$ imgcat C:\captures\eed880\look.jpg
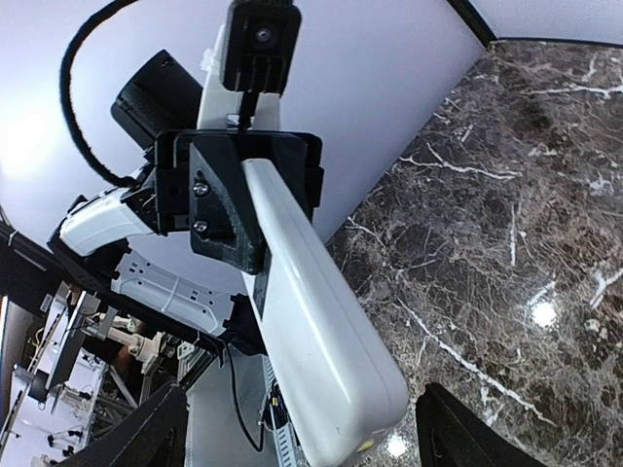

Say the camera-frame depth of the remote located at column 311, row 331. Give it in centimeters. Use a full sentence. Seen from the camera, the remote located at column 311, row 331 lies at a depth of 8.4 centimeters.
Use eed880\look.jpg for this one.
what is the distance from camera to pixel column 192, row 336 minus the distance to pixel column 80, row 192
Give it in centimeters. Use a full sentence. The difference in camera distance, pixel column 192, row 336 minus pixel column 80, row 192, is 21.3 centimeters.
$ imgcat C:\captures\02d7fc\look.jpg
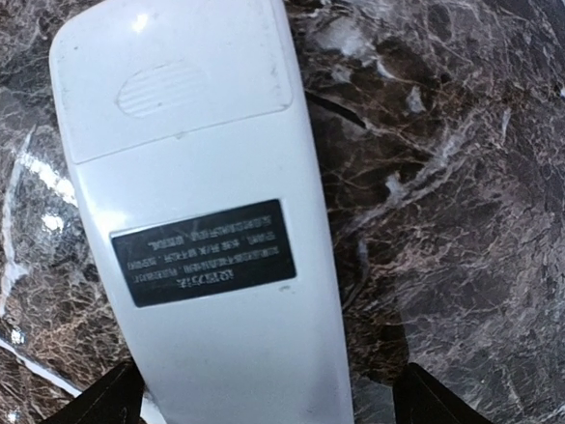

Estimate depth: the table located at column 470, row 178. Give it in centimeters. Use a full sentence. In this image, the depth of the table located at column 470, row 178 is roughly 8.3 centimeters.
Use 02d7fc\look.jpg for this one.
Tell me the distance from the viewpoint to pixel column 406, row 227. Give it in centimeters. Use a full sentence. From where the picture was taken, pixel column 406, row 227 is about 8.5 centimeters away.
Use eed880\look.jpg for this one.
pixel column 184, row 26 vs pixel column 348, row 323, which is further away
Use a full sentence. Depth comparison of pixel column 184, row 26 and pixel column 348, row 323: the farther is pixel column 184, row 26.
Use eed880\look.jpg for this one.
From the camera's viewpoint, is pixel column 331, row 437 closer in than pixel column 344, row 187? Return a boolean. True
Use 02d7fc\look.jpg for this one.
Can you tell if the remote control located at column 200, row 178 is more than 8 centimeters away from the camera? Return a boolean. False
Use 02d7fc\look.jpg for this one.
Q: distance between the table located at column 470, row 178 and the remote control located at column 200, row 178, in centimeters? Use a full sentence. As the crow flies, the table located at column 470, row 178 to the remote control located at column 200, row 178 is 7.2 centimeters.
